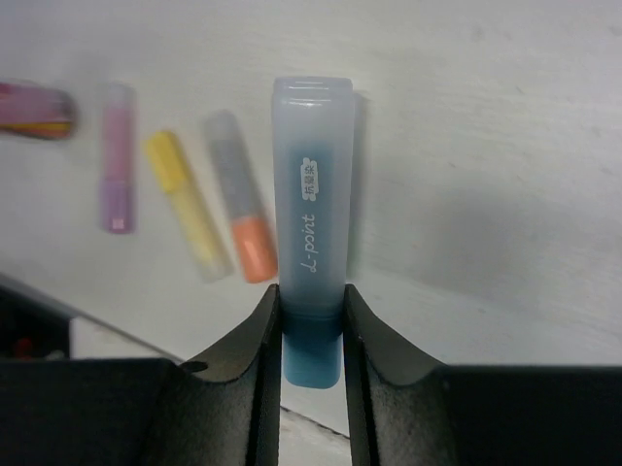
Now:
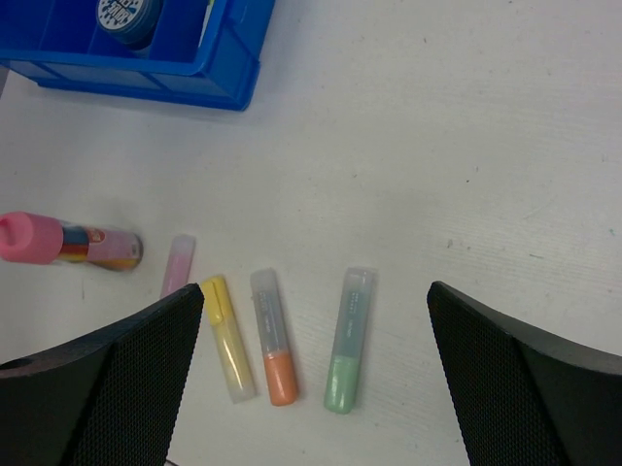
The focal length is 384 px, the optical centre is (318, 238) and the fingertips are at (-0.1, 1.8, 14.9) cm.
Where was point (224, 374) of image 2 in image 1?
[188, 249]
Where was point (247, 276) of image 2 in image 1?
[198, 125]
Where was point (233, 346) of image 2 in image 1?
[194, 216]
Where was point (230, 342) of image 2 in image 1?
[189, 212]
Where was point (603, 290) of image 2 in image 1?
out of view
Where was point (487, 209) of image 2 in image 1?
out of view
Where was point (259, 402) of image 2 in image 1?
[233, 279]
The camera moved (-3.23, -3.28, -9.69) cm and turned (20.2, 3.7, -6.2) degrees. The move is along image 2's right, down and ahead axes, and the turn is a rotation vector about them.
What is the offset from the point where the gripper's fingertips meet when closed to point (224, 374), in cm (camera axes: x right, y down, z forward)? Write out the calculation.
In image 1: (188, 249)
Lens distortion: small
Corrected for the turn = (188, 249) rotated by (-20.2, -3.7, 6.2) degrees = (141, 376)
Parallax in x = 141 - 224 = -83 px
Pixels from centre = 141 - 318 = -177 px
Depth = (focal length · move right - pixels from centre · move ahead) / parallax = (384 · (-3.23) - (-177) · (-9.69)) / (-83) = (-1240.32 - 1715.13) / (-83) = -2955.45 / (-83) = 35.6 cm
Right of the camera = (x - centre x) · depth / focal length = (224 - 318) · 35.6 / 384 = -8.7 cm
Down from the camera = (y - centre y) · depth / focal length = (374 - 238) · 35.6 / 384 = 12.6 cm
Offset = (right, down, depth) - fingertips = (-8.7, 12.6, 35.6) - (-0.1, 1.8, 14.9) = (-8.6, 10.8, 20.7) cm
Between the fingers? no
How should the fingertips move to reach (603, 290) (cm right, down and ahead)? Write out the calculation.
In image 1: out of view, so can't triangulate
Estimated depth ≈ 27.2 cm
Right of the camera ≈ 20.5 cm
Down from the camera ≈ 3.7 cm
Offset = (right, down, depth) - fingertips = (20.5, 3.7, 27.2) - (-0.1, 1.8, 14.9) = (20.6, 1.9, 12.3) cm
Between the fingers? no
